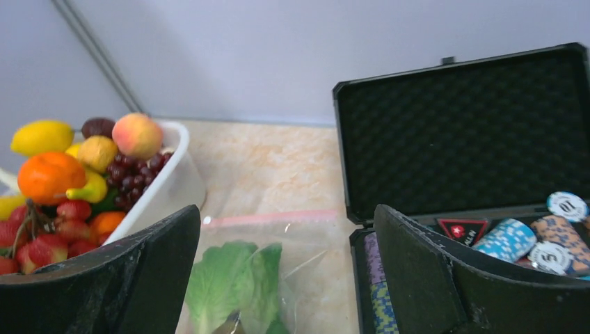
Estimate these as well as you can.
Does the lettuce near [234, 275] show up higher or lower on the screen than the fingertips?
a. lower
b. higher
a
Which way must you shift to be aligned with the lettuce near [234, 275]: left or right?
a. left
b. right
a
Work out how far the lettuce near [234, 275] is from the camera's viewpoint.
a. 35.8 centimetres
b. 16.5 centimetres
a
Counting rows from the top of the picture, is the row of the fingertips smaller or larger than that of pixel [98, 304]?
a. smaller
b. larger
a
